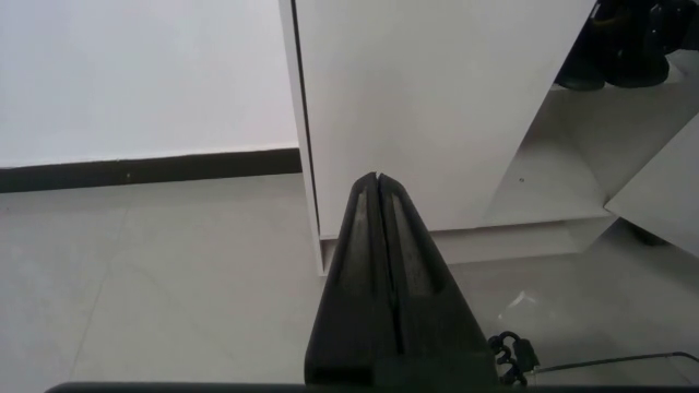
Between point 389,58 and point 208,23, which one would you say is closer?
point 389,58

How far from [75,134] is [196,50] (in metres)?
0.32

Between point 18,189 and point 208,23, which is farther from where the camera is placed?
point 18,189

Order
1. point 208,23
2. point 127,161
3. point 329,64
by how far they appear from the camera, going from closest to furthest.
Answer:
point 329,64
point 208,23
point 127,161

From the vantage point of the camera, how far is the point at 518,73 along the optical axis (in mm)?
364

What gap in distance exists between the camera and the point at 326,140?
0.41 meters

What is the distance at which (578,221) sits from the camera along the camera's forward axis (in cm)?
70.3

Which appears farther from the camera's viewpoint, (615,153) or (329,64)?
(615,153)

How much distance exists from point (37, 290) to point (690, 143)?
1.10 meters

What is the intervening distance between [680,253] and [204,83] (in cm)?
101.2

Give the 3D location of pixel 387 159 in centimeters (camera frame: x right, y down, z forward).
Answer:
(4.9, -5.0, 44.2)

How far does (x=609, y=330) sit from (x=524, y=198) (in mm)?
298

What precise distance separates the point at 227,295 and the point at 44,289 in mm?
348

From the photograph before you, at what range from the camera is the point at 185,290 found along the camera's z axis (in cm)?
66.6

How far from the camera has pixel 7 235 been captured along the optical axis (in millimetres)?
722

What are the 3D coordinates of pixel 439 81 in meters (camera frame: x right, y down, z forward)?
(0.094, -0.122, 0.362)

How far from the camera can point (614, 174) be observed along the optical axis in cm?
60.8

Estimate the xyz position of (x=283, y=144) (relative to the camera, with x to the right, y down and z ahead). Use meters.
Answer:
(-0.137, -0.119, 0.757)

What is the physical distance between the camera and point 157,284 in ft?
2.20

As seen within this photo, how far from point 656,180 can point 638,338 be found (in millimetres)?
305

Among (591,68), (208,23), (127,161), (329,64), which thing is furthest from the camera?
(127,161)

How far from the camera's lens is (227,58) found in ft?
2.00

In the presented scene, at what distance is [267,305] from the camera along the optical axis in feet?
2.15
